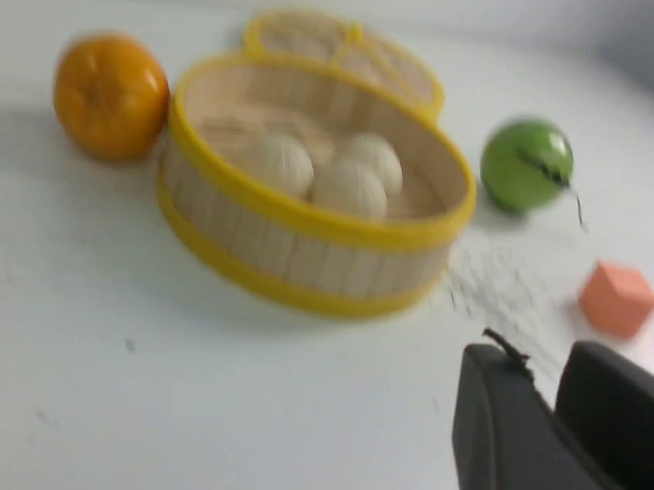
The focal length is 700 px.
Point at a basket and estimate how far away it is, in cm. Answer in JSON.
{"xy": [341, 266], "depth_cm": 42.8}
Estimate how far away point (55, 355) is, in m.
0.364
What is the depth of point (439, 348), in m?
0.454
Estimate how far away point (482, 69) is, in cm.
91.2
